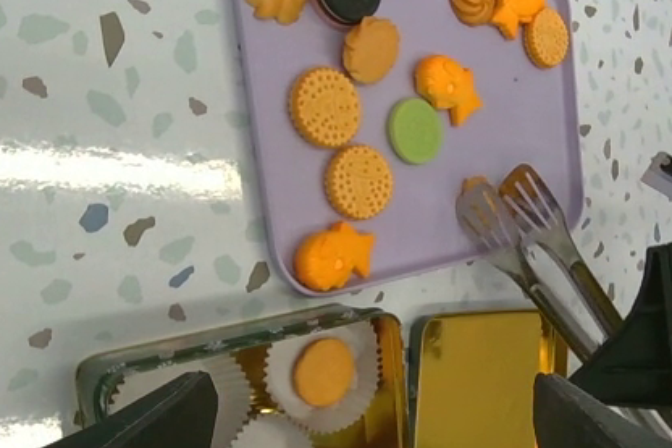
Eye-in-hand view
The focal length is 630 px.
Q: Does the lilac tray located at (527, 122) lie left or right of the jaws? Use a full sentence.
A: Horizontally, the lilac tray located at (527, 122) is offset from the gripper to the right.
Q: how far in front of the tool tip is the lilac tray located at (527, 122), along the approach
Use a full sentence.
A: The lilac tray located at (527, 122) lies ahead of the gripper tips, along the gripper axis, by 0.358 m.
